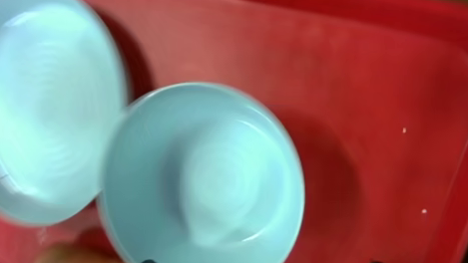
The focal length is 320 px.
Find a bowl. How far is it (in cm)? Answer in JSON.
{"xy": [200, 187], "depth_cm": 22.4}
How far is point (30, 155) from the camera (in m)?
0.272
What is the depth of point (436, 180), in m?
0.185
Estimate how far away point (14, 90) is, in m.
0.273
